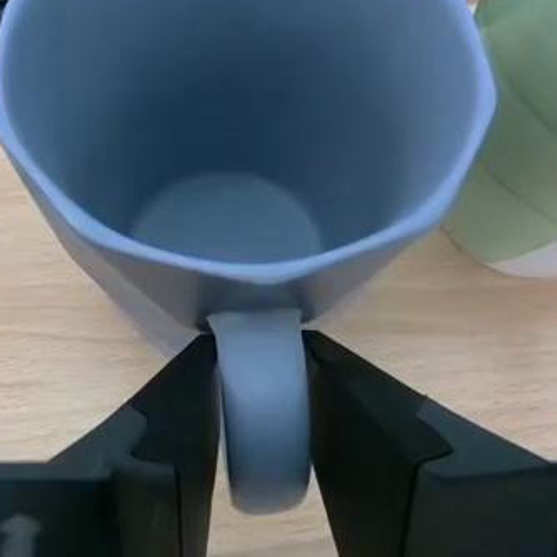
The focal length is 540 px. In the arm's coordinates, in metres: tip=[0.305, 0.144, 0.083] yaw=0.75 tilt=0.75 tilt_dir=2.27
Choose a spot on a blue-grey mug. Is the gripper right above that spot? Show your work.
Blue-grey mug: at (245, 97)
Spot straight below the gripper: (255, 356)
Offset right in the image ≈ 0.001 m
Offset up in the image ≈ 0.073 m
Image right, in the arm's axes = (cos(yaw), sin(yaw)) = (cos(0.75), sin(0.75)) = (0.732, 0.682)
Image up, in the arm's axes = (-sin(yaw), cos(yaw)) = (-0.682, 0.732)
Move = offset right × image right + offset up × image up = 0.001 × (0.732, 0.682) + 0.073 × (-0.682, 0.732) = (-0.049, 0.054) m
New position = tip + move = (0.305, 0.144) + (-0.049, 0.054) = (0.256, 0.198) m
Length of the move = √((-0.049)² + 0.054²) = 0.073 m
Lined up (within 0.02 m)? 0.073 ≥ 0.02, so no
